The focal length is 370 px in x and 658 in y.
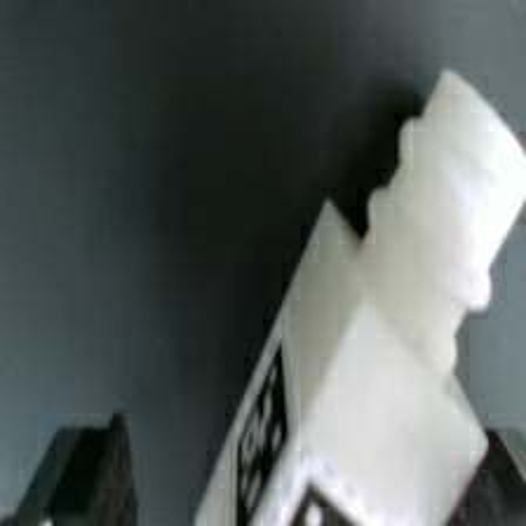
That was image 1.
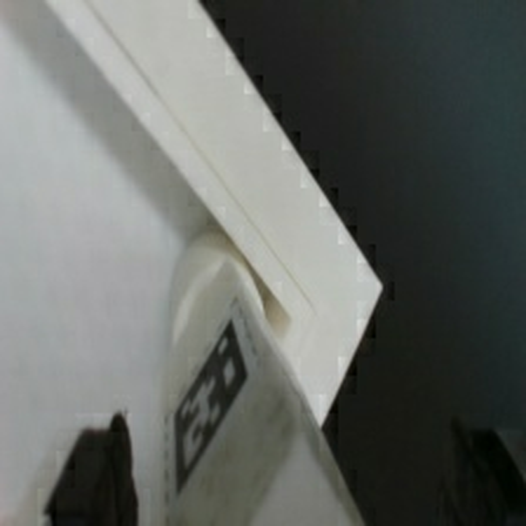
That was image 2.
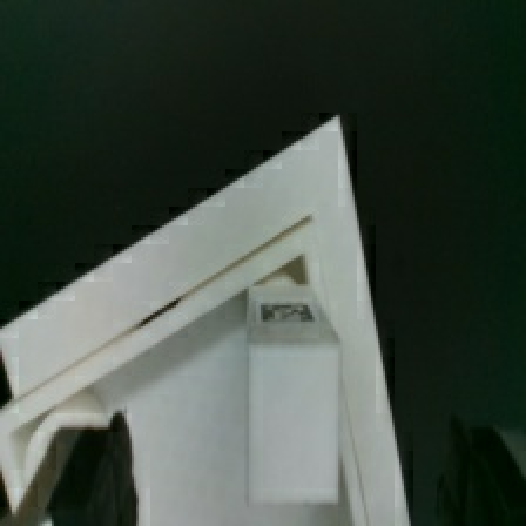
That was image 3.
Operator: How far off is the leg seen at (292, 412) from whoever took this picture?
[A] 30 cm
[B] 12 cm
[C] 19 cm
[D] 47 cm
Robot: [B]
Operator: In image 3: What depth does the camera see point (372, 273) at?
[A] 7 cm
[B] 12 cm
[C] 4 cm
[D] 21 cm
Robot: [D]
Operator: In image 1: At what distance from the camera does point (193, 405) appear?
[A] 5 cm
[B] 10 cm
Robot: [B]
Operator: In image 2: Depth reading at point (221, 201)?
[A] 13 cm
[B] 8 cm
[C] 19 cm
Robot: [A]
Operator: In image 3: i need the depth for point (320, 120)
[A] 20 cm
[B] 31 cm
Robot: [A]
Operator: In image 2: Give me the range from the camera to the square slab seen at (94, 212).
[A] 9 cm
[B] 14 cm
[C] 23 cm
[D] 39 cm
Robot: [B]
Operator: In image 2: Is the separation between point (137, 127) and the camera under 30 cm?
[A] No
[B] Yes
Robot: [B]
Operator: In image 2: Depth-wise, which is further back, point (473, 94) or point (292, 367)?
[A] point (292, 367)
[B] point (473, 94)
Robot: [B]
